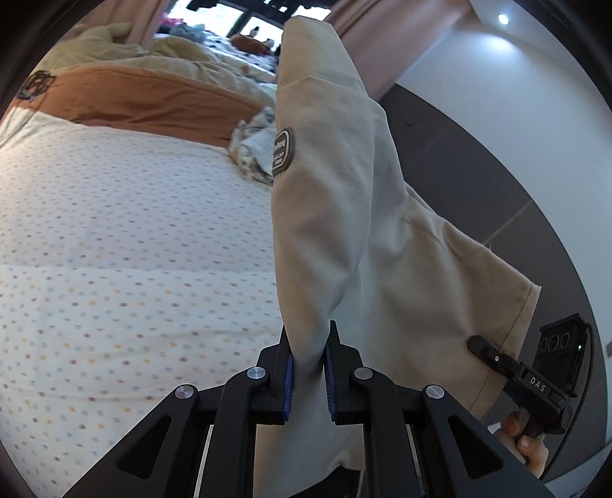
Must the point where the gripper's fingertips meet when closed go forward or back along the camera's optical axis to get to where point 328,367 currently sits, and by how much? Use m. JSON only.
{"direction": "back", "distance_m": 0.041}

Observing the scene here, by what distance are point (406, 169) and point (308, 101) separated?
5.123 ft

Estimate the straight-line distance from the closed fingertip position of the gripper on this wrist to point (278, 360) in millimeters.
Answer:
43

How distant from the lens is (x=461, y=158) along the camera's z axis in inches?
43.21

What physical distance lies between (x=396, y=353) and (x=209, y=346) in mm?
236

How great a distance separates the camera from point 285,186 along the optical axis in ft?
0.321

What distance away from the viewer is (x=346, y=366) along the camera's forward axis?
0.088 meters

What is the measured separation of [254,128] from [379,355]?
79.4 cm

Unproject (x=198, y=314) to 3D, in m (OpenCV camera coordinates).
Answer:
(-0.157, 0.069, 0.306)

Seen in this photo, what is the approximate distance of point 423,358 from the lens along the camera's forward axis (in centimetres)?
19.8

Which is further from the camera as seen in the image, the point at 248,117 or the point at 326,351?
the point at 248,117

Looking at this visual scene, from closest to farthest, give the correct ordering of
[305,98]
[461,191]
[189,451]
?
[189,451] < [305,98] < [461,191]

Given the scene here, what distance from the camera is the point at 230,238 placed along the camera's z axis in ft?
1.434

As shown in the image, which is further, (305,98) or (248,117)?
(248,117)

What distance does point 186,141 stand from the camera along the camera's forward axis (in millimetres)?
542

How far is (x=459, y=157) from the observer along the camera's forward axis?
3.627 feet

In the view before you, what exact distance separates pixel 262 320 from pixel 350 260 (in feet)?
0.914

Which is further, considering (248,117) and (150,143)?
(248,117)

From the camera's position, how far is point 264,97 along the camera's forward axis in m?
0.754

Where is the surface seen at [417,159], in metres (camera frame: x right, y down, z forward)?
(0.732, -0.708, 1.319)

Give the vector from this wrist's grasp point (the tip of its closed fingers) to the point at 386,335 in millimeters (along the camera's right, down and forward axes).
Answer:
(73, 28, 71)

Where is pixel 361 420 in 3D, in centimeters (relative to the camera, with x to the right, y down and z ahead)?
(1.8, 5.2, 6.6)

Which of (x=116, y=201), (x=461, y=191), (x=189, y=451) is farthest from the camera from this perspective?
(x=461, y=191)

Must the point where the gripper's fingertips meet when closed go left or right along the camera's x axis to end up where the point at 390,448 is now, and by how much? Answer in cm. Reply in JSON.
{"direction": "right", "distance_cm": 2.2}

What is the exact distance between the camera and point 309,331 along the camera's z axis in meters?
0.102

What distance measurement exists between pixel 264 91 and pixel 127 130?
1.986ft

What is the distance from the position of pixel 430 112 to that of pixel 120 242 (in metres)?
1.804
